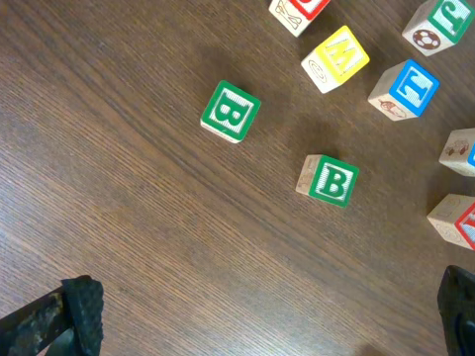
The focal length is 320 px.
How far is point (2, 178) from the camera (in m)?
0.212
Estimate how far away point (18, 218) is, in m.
0.215
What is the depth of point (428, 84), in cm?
22.8
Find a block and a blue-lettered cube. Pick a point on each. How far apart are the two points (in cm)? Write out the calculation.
Block: pixel (337, 58), depth ≈ 21.6 cm
Blue-lettered cube: pixel (474, 154), depth ≈ 23.8 cm
Offset in the image plane ≈ 12.5 cm
Depth offset = 23.8 − 21.6 = 2.2 cm
Total distance = √(offset in the image plane² + depth offset²) = √(12.5² + 2.2²) = 12.7 cm
